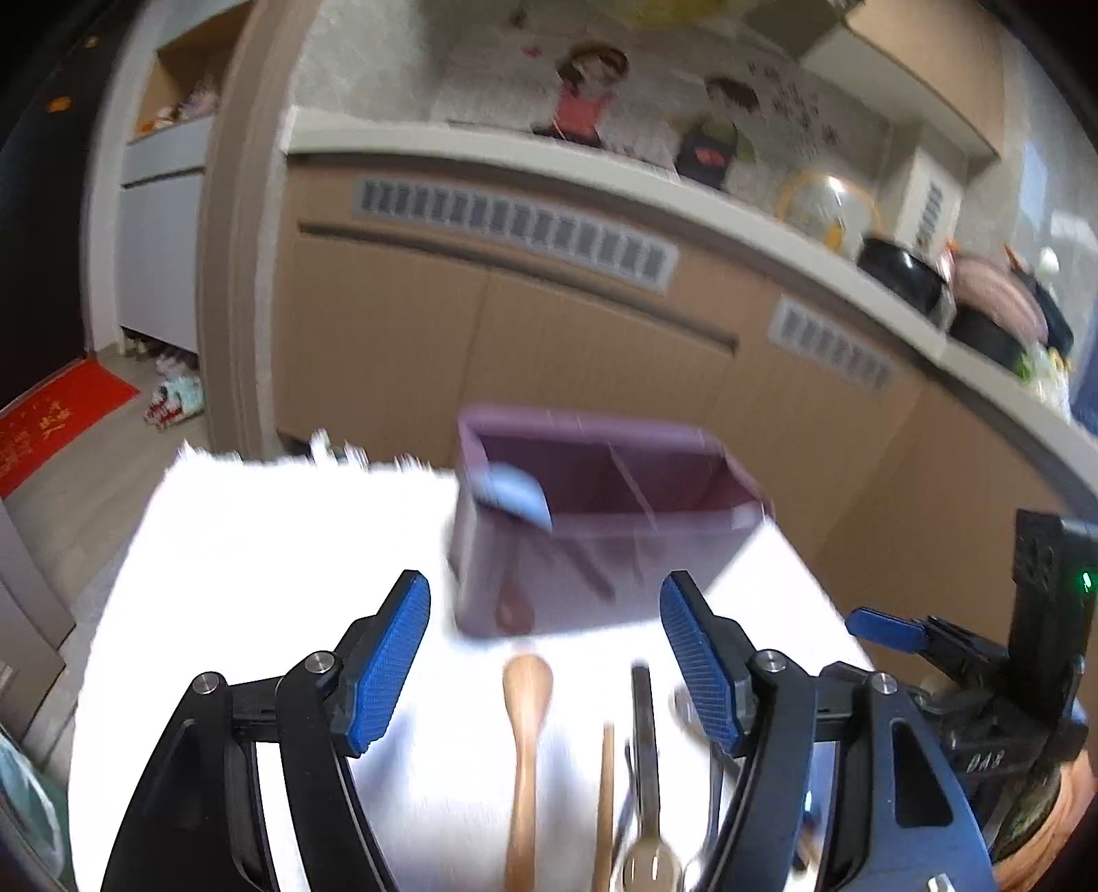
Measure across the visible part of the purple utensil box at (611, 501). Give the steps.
True size: about 13.4 cm
Edge pixels: (603, 626), (617, 418)
Size in the image = sqrt((617 - 603)^2 + (626 - 418)^2) = 208 px
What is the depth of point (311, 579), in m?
0.229
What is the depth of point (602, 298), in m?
0.664
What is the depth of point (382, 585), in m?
0.244
